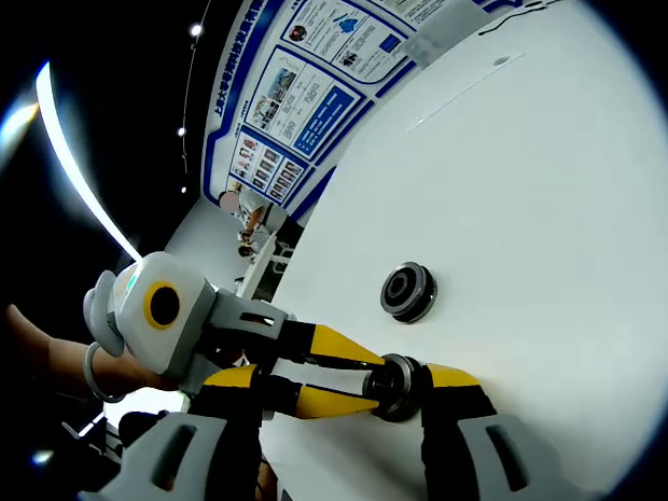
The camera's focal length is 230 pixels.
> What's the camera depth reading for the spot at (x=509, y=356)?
It's roughly 0.08 m from the lens.
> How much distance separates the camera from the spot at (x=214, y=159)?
3.08 m from the camera.
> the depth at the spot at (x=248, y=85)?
1.91 m or so.
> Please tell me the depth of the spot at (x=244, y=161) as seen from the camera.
Depth: 2.97 m.
